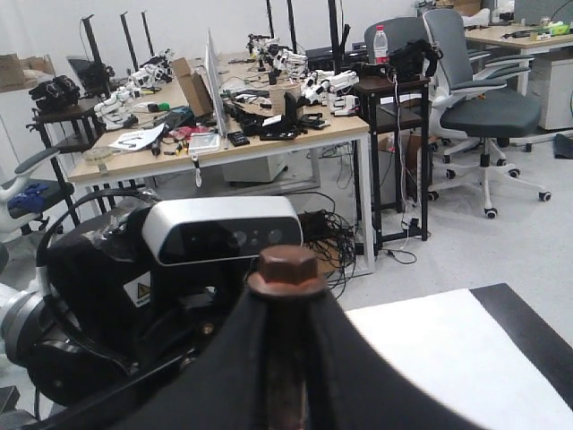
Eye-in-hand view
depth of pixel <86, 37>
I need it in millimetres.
Around 2220 millimetres.
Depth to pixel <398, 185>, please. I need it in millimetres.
It's about 2542 millimetres away.
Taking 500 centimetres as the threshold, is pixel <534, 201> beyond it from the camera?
No
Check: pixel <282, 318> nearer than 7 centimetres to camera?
No
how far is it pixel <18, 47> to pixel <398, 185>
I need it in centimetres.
Around 318.8 centimetres.
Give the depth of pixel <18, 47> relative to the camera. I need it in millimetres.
Estimated at 3545 millimetres.
